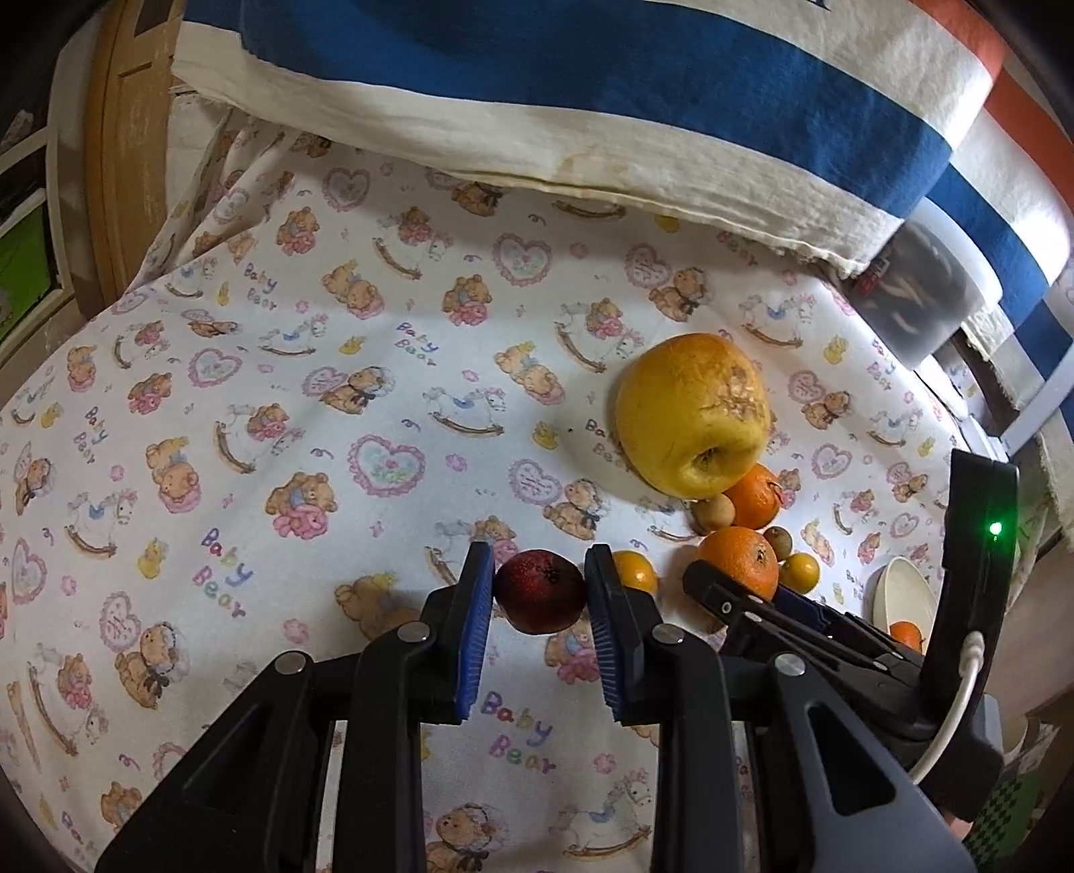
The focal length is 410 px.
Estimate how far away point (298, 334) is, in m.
0.232
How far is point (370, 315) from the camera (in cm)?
24.3
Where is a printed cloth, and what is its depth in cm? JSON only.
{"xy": [356, 364], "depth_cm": 21.7}
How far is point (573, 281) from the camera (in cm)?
22.8
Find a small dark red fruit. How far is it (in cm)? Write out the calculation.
Location: (538, 586)
Endpoints: (506, 612), (577, 569)
Span in pixels = sqrt((577 - 506)^2 + (612 - 569)^2) = 83 px
Physical span: about 2.4 cm
Depth = focal length * physical span / span in pixels = 410 * 2.4 / 83 = 11.9 cm
